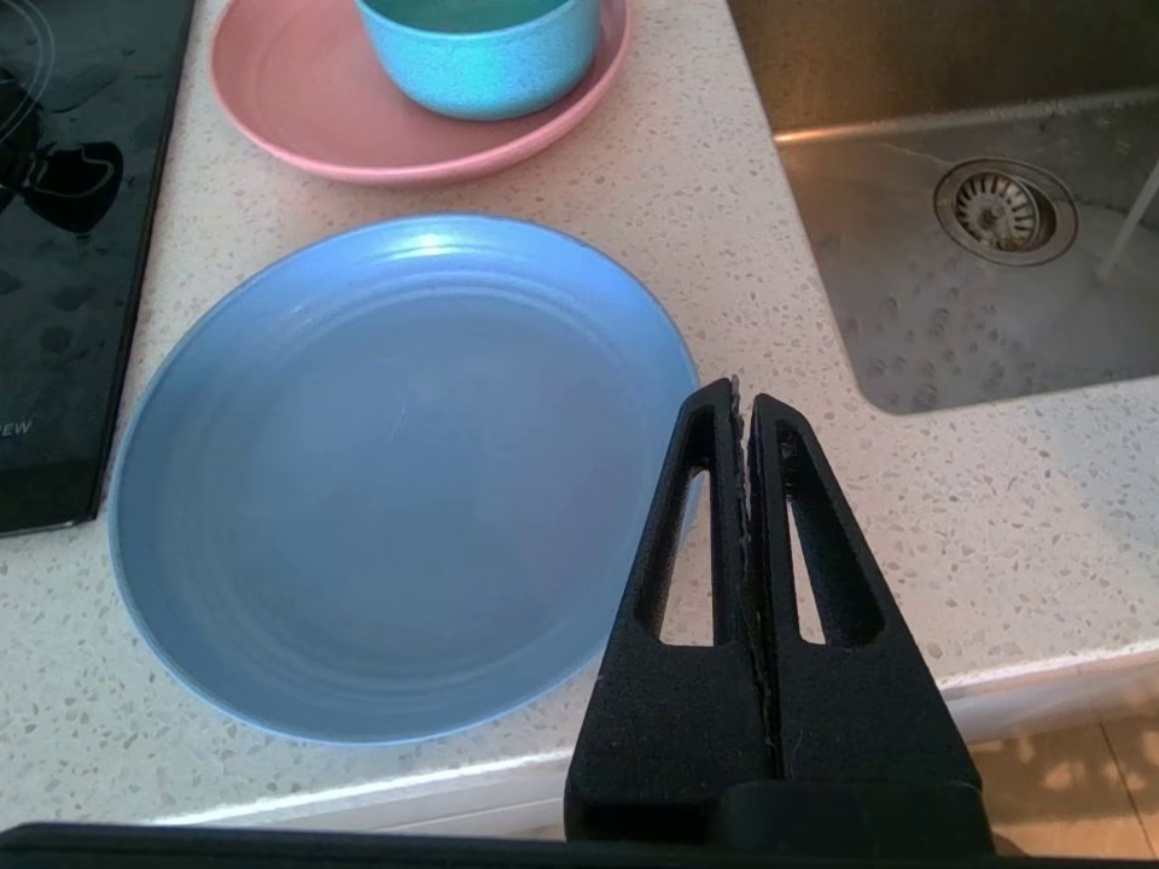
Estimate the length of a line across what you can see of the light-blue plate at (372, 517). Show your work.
Actual size ≈ 20.4 cm
Edge pixels: (294, 736), (480, 216)
Size in the image = √((480 - 294)² + (736 - 216)²) = 552 px
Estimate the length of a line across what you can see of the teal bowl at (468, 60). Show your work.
Actual size ≈ 9.5 cm
Edge pixels: (380, 60), (590, 60)
Size in the image = 590 - 380 = 210 px
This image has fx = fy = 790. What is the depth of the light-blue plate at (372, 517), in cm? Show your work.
Distance from the camera = focal length · actual size / size in the image = 790 · 20.4 / 552 = 29.2 cm
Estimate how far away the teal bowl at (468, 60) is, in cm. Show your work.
Distance from the camera = focal length · actual size / size in the image = 790 · 9.5 / 210 = 35.7 cm
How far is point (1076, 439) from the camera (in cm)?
30.3
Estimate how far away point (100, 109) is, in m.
0.384
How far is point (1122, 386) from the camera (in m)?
0.313
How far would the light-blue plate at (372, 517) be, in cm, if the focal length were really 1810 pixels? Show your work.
Distance from the camera = focal length · actual size / size in the image = 1810 · 20.4 / 552 = 66.9 cm
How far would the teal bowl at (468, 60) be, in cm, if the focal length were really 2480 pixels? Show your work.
Distance from the camera = focal length · actual size / size in the image = 2480 · 9.5 / 210 = 112.2 cm
